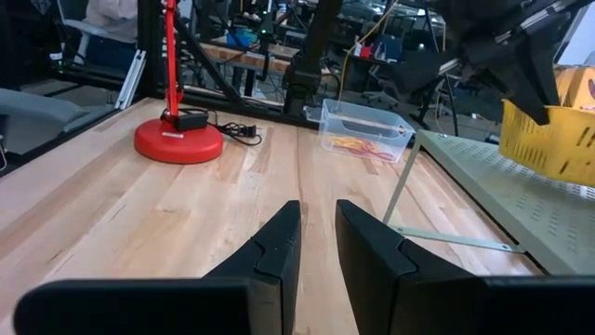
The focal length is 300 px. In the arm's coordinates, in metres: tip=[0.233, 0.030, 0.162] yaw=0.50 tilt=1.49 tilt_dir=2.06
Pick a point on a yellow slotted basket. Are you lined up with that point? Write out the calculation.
Yellow slotted basket: at (552, 148)
Spot straight below the gripper: below the picture
Gap right in the picture ~ 0.201 m
Gap up in the picture ~ 0.137 m
Picture right, in the arm's axes = (cos(yaw), sin(yaw)) = (cos(0.50), sin(0.50)) = (0.878, 0.479)
Picture up, in the arm's axes = (-sin(yaw), cos(yaw)) = (-0.479, 0.878)
Move = gap right * picture right + gap up * picture up = 0.201 * (0.878, 0.479) + 0.137 * (-0.479, 0.878) = (0.111, 0.217) m
Target = tip + move = (0.233, 0.030) + (0.111, 0.217) = (0.344, 0.247) m
Length of the move = sqrt(0.111**2 + 0.217**2) = 0.244 m
Lined up (within 0.02 m)? 0.244 >= 0.02, so no
